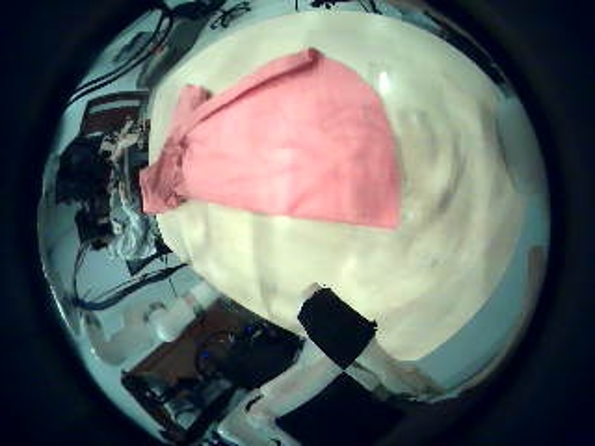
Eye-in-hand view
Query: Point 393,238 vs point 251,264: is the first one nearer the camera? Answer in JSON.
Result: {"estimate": true}
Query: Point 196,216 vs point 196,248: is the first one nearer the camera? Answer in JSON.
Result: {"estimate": true}
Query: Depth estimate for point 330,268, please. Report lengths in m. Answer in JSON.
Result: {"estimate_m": 0.222}
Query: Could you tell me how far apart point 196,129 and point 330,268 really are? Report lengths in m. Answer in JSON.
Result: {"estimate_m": 0.363}
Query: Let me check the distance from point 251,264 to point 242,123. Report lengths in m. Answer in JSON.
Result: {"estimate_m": 0.279}
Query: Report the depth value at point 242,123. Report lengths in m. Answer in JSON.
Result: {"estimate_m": 0.188}
